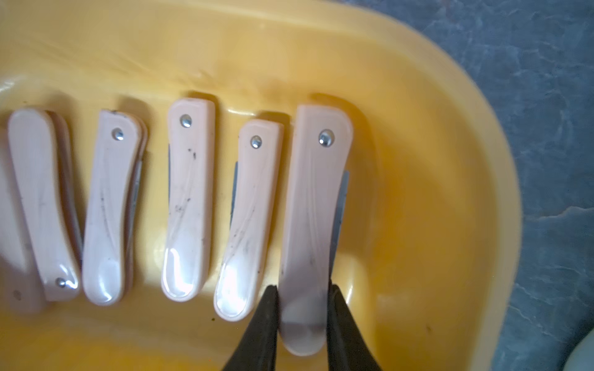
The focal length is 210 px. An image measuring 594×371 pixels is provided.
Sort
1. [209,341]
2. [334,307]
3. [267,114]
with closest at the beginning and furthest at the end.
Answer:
[334,307]
[267,114]
[209,341]

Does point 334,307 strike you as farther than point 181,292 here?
No

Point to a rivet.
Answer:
(326,138)

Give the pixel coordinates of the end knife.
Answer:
(316, 208)

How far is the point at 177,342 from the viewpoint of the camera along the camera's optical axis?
0.410 feet

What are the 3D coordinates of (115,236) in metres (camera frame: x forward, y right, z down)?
(0.109, -0.095, 0.027)

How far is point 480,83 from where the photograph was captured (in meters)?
0.104

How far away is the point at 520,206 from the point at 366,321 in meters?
0.099

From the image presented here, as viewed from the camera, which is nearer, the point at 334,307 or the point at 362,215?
the point at 334,307

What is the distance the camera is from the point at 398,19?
0.103 meters

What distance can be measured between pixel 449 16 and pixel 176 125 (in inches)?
5.62

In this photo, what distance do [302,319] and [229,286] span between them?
0.044m

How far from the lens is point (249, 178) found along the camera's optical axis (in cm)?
10.2

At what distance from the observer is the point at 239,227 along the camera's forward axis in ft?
0.343

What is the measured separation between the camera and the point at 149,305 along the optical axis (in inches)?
4.89

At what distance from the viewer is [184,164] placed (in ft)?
0.342

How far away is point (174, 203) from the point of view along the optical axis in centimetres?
10.6

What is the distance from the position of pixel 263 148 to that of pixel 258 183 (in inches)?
0.63

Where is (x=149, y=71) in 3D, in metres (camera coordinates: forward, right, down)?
(0.100, -0.071, -0.049)
